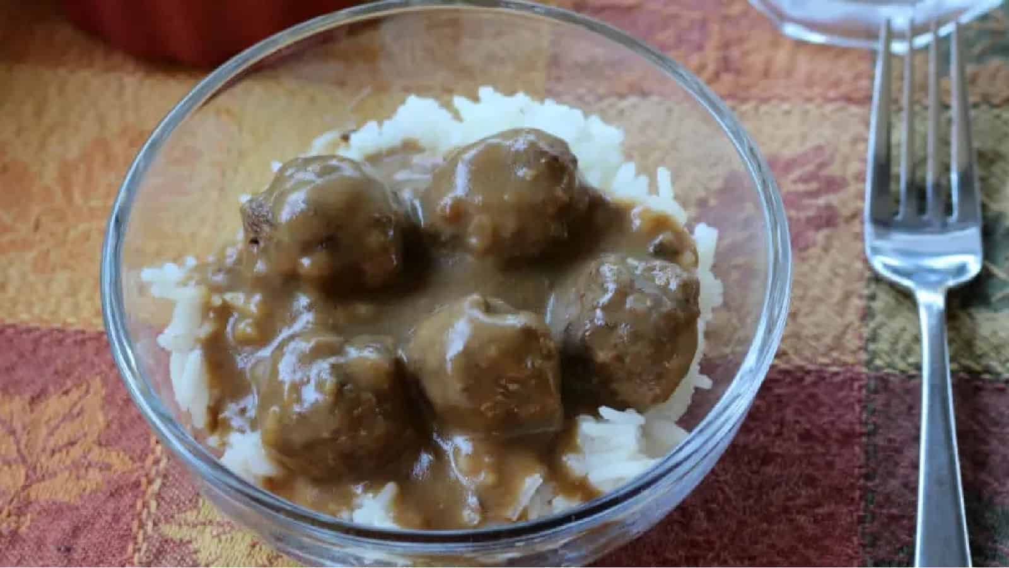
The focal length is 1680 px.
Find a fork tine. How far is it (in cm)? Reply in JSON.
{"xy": [880, 137], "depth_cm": 41.9}
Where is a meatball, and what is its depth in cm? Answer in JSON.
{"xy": [506, 195], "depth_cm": 34.6}
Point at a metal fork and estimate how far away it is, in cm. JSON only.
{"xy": [926, 273], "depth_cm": 40.1}
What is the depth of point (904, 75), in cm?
43.2
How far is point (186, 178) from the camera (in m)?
0.387
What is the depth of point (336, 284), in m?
0.346
